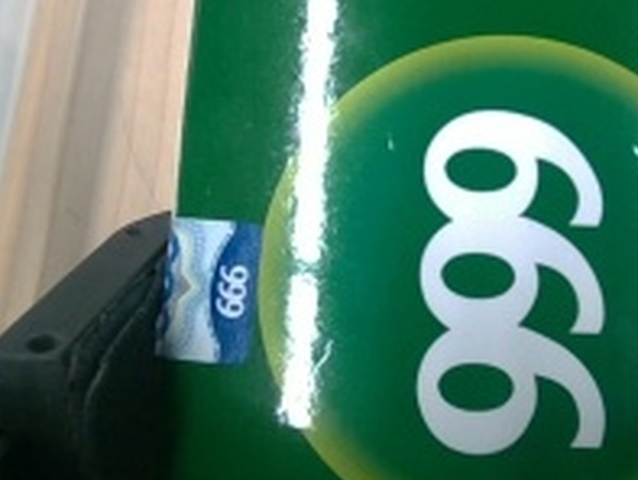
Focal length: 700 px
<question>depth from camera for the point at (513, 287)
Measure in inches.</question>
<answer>3 inches</answer>
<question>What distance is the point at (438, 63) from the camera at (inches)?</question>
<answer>3 inches</answer>
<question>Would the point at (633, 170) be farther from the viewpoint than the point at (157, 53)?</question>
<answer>No</answer>
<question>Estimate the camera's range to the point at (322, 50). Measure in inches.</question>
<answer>3 inches</answer>
